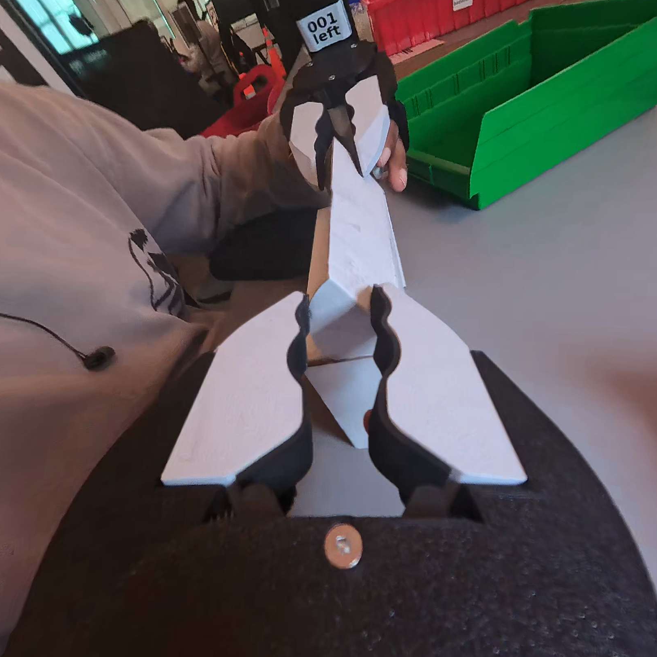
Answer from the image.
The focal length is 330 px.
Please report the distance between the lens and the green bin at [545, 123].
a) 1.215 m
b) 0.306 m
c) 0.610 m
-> b)
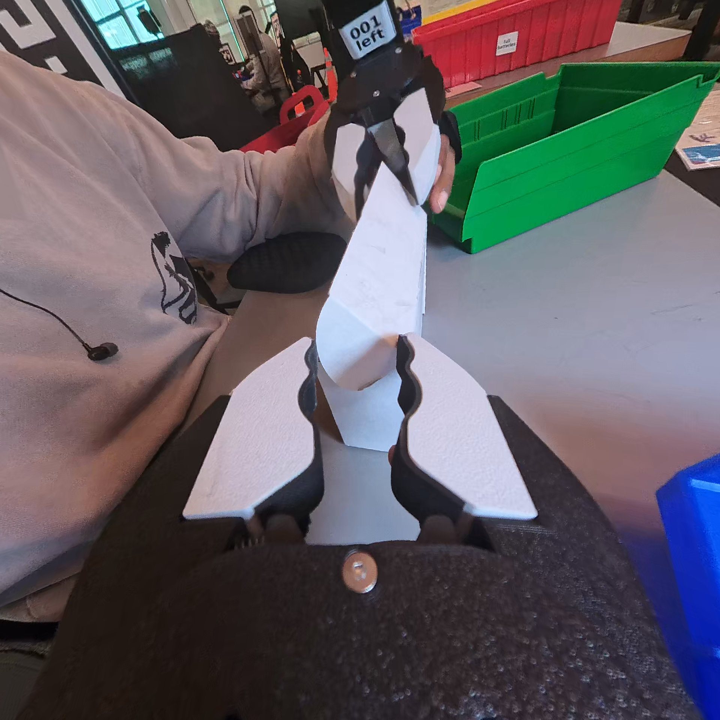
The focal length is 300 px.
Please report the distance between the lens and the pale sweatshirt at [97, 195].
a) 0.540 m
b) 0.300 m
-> b)
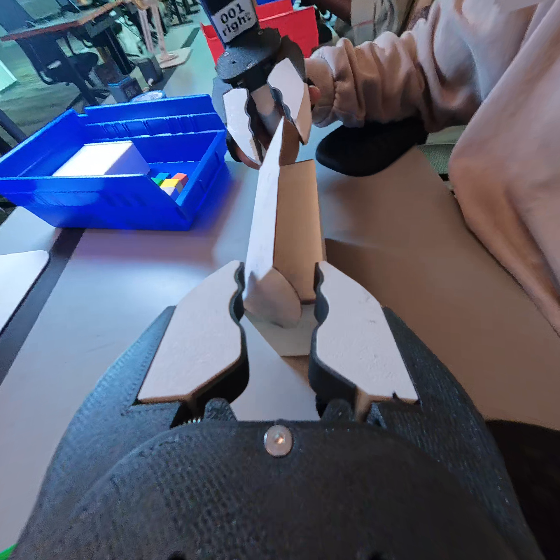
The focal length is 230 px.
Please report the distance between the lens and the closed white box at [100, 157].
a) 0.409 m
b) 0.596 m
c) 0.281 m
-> a)
